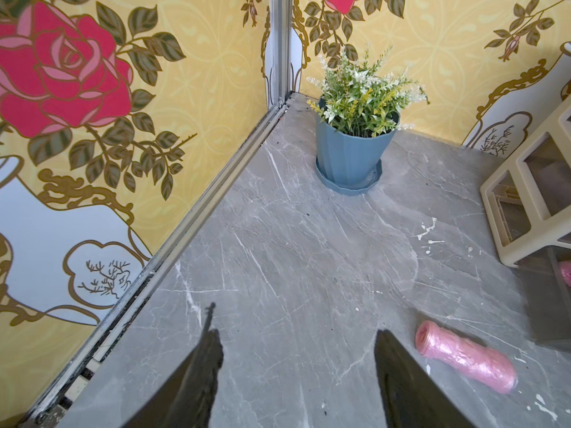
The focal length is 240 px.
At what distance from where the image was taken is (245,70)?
48.3cm

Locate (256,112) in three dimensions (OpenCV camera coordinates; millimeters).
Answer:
(-70, -235, 586)

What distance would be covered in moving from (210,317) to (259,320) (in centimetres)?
6.7

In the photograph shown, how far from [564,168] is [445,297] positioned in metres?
0.223

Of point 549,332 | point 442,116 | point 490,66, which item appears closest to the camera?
point 549,332

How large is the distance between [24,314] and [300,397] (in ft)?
1.037

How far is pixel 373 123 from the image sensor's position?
32.3 centimetres

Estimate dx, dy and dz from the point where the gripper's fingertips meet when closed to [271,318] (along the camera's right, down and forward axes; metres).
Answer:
(-0.023, 0.087, 0.238)

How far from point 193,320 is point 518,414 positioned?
414 millimetres

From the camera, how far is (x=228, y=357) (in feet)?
1.021

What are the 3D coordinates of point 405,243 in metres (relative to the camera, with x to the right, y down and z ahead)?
(0.203, 0.046, 0.395)

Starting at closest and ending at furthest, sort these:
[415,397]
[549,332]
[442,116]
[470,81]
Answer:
[415,397] → [549,332] → [470,81] → [442,116]

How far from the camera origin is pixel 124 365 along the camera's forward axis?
0.306 m

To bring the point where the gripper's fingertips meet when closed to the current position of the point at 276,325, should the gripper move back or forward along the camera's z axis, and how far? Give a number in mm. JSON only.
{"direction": "forward", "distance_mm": 234}

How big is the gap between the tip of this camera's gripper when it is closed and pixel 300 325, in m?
0.252

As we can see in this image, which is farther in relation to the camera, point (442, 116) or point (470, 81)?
point (442, 116)

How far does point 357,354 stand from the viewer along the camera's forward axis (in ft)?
1.023

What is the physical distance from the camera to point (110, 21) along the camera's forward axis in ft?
0.805

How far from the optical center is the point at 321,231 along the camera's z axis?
406 millimetres

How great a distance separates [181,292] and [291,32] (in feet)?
1.803

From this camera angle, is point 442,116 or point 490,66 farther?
point 442,116

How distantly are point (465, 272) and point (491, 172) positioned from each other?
25.4 centimetres

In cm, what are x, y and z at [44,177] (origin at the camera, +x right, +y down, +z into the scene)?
(-23.6, -3.4, 24.4)

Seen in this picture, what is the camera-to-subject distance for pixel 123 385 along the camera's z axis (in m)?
0.296

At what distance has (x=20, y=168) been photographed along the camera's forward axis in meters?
0.225

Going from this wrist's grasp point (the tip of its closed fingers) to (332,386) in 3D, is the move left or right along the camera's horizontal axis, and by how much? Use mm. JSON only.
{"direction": "right", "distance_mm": 53}

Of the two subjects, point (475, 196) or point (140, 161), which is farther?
point (475, 196)
